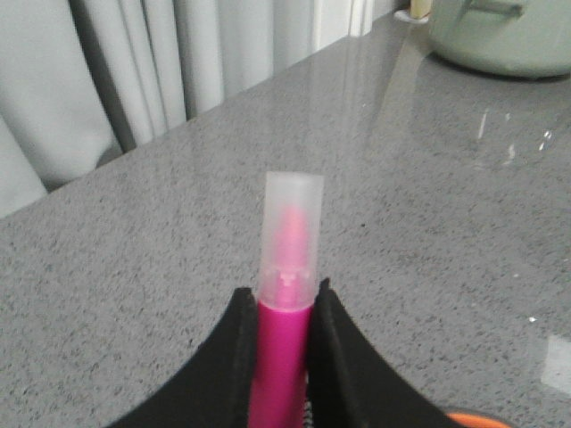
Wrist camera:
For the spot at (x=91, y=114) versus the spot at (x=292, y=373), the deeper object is the spot at (x=91, y=114).
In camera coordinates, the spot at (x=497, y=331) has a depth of 283 mm.
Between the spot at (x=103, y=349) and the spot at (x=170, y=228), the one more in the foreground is the spot at (x=103, y=349).
